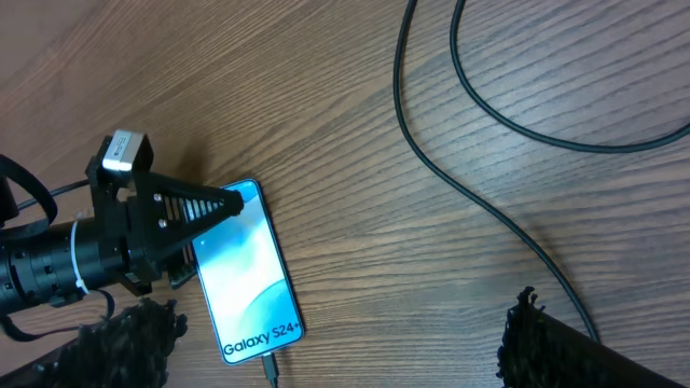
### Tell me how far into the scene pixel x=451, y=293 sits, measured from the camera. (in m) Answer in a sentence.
Pixel x=451, y=293 is at a depth of 0.27 meters.

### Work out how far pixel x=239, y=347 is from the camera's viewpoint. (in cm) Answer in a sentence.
Along the camera's viewing axis, pixel x=239, y=347 is 33 centimeters out.

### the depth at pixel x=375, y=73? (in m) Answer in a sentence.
Along the camera's viewing axis, pixel x=375, y=73 is 0.29 meters out.

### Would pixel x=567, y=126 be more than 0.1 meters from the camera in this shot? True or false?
True.

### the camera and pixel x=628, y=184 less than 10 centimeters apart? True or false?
False.

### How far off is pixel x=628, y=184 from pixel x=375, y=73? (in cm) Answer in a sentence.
Pixel x=628, y=184 lies at a distance from pixel x=375, y=73 of about 19 centimeters.

